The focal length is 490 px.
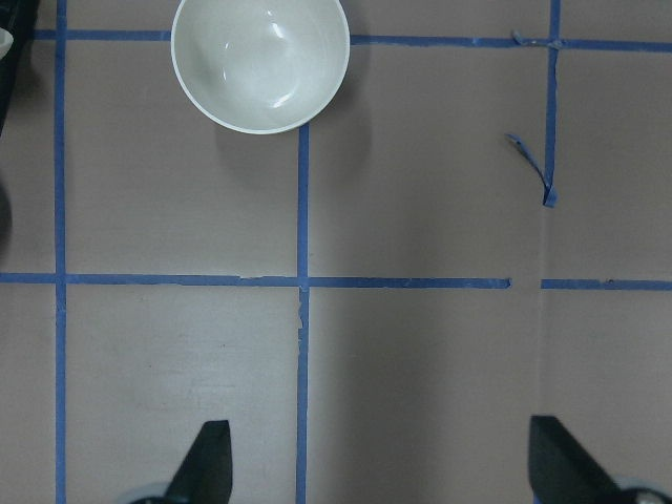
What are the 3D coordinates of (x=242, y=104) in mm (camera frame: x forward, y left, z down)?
(460, 91, -141)

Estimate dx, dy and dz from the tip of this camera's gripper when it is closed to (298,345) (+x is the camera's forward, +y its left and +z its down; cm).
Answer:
(32.4, 5.2, 3.4)

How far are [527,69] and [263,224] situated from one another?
0.301 metres

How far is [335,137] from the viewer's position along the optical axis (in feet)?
1.567

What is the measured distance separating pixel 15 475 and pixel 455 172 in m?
0.533

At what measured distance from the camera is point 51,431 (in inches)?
19.05

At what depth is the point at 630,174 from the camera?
48.2cm

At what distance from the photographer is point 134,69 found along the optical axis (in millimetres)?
472

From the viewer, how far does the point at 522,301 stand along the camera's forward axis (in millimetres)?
485

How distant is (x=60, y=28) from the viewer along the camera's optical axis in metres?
0.470

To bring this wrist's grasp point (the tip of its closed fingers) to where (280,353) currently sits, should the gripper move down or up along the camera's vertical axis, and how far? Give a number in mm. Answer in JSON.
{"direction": "down", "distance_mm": 41}

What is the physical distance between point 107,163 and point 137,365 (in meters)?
0.202

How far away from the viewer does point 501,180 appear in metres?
0.480

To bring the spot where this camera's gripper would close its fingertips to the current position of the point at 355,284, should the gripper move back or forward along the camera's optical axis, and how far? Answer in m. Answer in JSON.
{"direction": "forward", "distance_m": 0.322}

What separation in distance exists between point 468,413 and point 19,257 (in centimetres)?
47.1

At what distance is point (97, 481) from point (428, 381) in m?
0.347

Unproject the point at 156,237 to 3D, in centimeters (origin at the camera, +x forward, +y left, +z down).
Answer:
(47.9, 17.9, -1.6)

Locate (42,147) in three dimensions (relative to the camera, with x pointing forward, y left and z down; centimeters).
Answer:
(47.4, 28.9, -10.4)

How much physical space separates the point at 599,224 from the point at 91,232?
501 millimetres

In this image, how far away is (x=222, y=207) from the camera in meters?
0.479

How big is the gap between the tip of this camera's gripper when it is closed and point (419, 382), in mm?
342

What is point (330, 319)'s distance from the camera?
484mm
